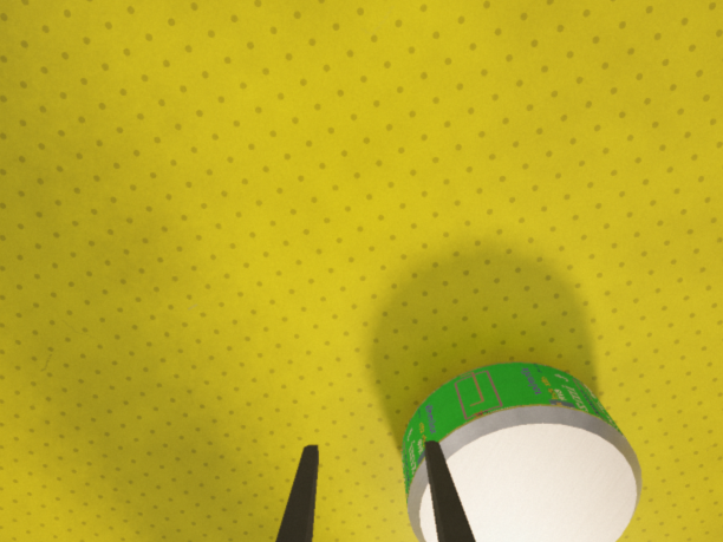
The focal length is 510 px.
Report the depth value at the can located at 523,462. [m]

0.172 metres

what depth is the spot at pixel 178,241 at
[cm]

17.7 centimetres

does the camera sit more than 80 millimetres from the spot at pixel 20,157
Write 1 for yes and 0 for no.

1

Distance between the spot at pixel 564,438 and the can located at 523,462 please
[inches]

0.6 inches

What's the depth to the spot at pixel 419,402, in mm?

205 millimetres

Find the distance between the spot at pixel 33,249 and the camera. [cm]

17.8 centimetres

